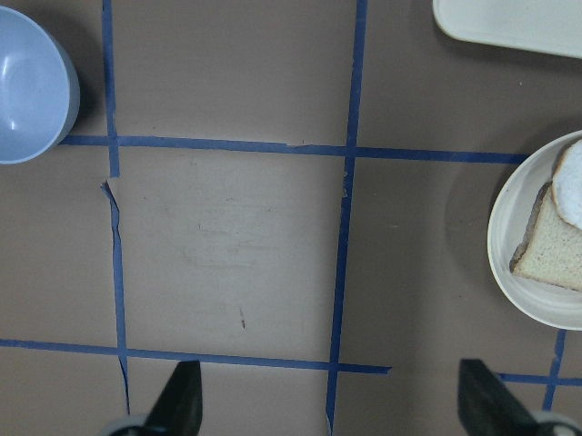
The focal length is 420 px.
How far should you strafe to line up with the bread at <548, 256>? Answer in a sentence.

The lateral shift required before the jaws line up with the bread at <548, 256> is 23.5 cm right.

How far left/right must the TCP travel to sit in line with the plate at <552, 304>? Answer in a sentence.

The arm's lateral step to align the jaws with the plate at <552, 304> is 25.3 cm right.

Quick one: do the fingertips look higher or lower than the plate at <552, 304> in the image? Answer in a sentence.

The fingertips are lower in the image.

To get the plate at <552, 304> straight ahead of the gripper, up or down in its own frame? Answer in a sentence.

To aim directly at the plate at <552, 304>, the end effector must shift, in its own frame, down.

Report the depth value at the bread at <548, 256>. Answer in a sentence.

The z-distance from the camera to the bread at <548, 256> is 41.1 cm.

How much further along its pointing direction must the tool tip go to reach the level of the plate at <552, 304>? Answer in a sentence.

In the pointing direction, the distance still to close between the jaws and the plate at <552, 304> is 27.1 cm.

